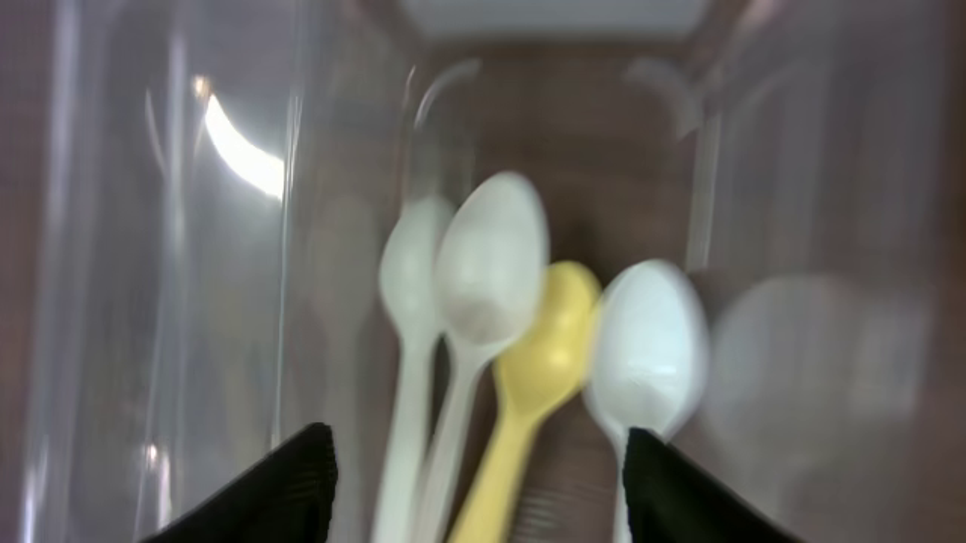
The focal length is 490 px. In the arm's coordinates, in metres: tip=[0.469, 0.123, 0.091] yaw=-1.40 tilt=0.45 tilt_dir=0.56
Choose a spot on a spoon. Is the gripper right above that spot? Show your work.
Spoon: at (541, 368)
Spot straight below the gripper: (517, 370)
Error right in the image ≈ 0.007 m
Error up in the image ≈ 0.001 m
Image right, in the arm's axes = (cos(yaw), sin(yaw)) = (cos(-1.40), sin(-1.40)) = (0.170, -0.985)
Image up, in the arm's axes = (-sin(yaw), cos(yaw)) = (0.985, 0.170)
Move = error right * image right + error up * image up = 0.007 * (0.170, -0.985) + 0.001 * (0.985, 0.170) = (0.002, -0.007) m
Target = tip + move = (0.469, 0.123) + (0.002, -0.007) = (0.471, 0.116) m
Distance to move = sqrt(0.002^2 + (-0.007)^2) = 0.007 m
Lined up (within 0.02 m)? 0.007 < 0.02, so yes
